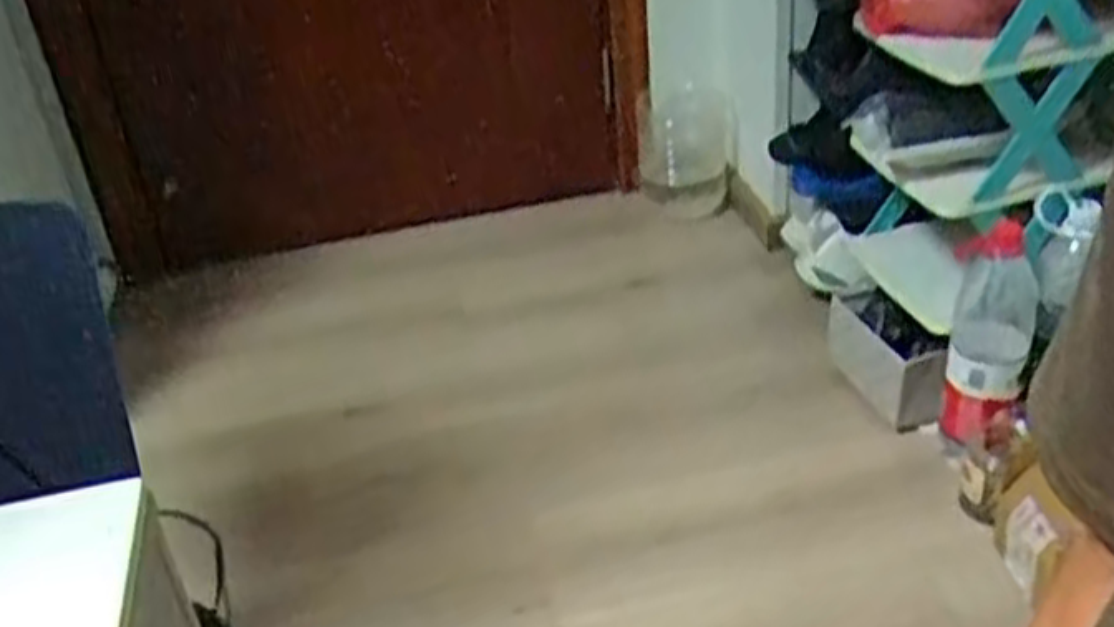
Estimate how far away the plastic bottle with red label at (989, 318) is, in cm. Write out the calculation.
Edges: (1003, 218), (980, 434)
Actual span ≈ 24.2 cm
Apparent span = sqrt((1003 - 980)^2 + (434 - 218)^2) = 217 px
Focal length ≈ 1090 px
Depth = focal length * actual span / apparent span = 1090 * 24.2 / 217 = 121.6 cm
